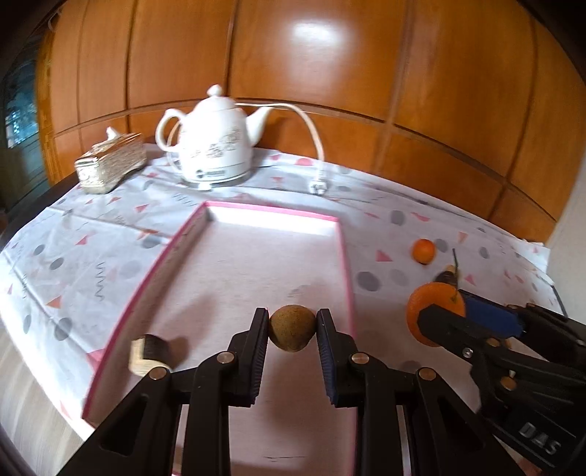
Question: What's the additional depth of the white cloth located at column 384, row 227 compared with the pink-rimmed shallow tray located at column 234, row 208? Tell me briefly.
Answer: Estimated 5.6 centimeters.

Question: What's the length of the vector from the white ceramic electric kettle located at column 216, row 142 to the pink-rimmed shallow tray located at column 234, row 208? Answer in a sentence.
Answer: They're about 14.9 centimeters apart.

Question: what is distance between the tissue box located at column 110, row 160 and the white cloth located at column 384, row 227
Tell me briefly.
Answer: Roughly 59.0 centimeters in a straight line.

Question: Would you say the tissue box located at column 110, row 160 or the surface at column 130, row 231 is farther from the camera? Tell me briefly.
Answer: the tissue box located at column 110, row 160

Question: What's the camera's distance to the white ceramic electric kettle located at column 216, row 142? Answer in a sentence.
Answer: The white ceramic electric kettle located at column 216, row 142 sits about 34.3 centimeters away.

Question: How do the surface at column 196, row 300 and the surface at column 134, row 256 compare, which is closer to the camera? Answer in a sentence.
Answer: The surface at column 196, row 300 is in front.

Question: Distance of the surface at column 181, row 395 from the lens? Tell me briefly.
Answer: Looks like 6.2 centimeters.

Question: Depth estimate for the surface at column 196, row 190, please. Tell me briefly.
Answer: Around 38.2 centimeters.

